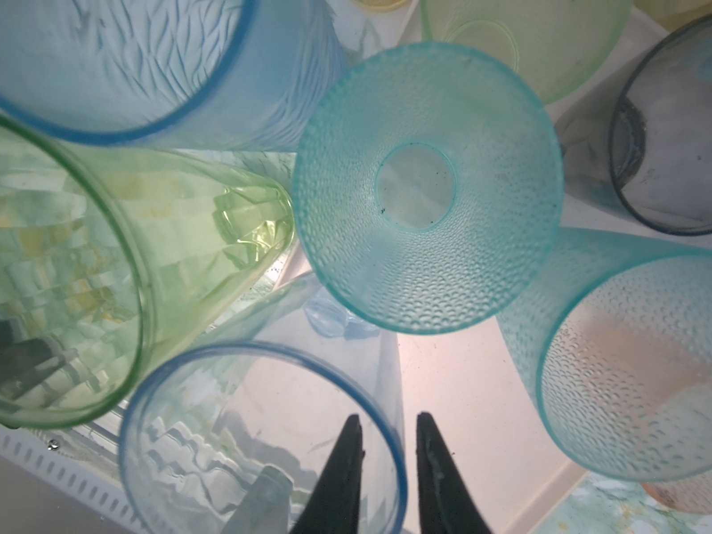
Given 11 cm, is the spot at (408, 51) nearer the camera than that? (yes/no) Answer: yes
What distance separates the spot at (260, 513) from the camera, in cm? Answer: It's roughly 11.0 cm from the lens.
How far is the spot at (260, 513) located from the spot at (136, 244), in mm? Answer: It's about 93 mm.
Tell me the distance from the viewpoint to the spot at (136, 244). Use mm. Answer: It's about 80 mm away.
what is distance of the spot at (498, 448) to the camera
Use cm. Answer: The spot at (498, 448) sits about 23.3 cm away.
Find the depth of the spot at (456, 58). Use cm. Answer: Maybe 7.4 cm.
